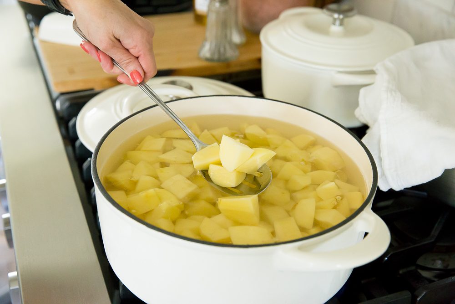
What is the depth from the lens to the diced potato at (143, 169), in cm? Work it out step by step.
Opposite edges: (132, 174), (157, 174)
Physical span across the line of sight ≈ 3.1 cm
Apparent span = 157 - 132 = 25 px
Focal length ≈ 430 px
Depth = focal length * physical span / apparent span = 430 * 3.1 / 25 = 53.3 cm
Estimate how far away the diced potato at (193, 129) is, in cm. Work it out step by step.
Opposite edges: (188, 121), (200, 133)
Physical span across the line of sight ≈ 2.4 cm
Apparent span = sqrt((200 - 188)^2 + (133 - 121)^2) = 17 px
Depth = focal length * physical span / apparent span = 430 * 2.4 / 17 = 60.7 cm
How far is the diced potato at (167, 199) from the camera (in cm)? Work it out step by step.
Opposite edges: (154, 189), (183, 209)
Physical span across the line of sight ≈ 3.9 cm
Apparent span = sqrt((183 - 154)^2 + (209 - 189)^2) = 35 px
Depth = focal length * physical span / apparent span = 430 * 3.9 / 35 = 47.9 cm
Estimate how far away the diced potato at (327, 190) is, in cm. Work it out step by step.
Opposite edges: (318, 195), (337, 185)
Physical span across the line of sight ≈ 2.6 cm
Apparent span = sqrt((337 - 318)^2 + (195 - 185)^2) = 21 px
Depth = focal length * physical span / apparent span = 430 * 2.6 / 21 = 53.2 cm
